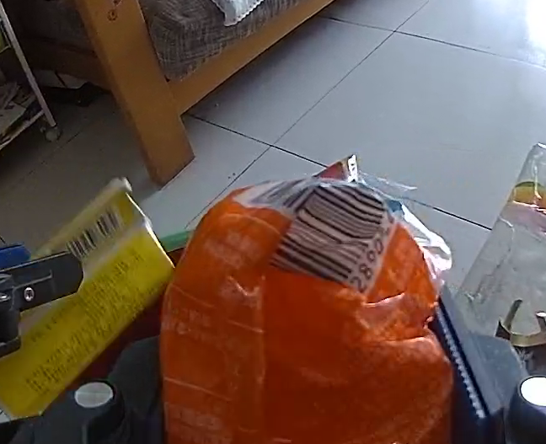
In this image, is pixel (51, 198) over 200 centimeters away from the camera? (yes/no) No.
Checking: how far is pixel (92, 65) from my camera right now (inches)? 48.9
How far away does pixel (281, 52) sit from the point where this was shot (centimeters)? 148.1
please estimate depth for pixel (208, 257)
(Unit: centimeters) 9.0
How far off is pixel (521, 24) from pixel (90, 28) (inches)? 48.0
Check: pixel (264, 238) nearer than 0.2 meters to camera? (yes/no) Yes.
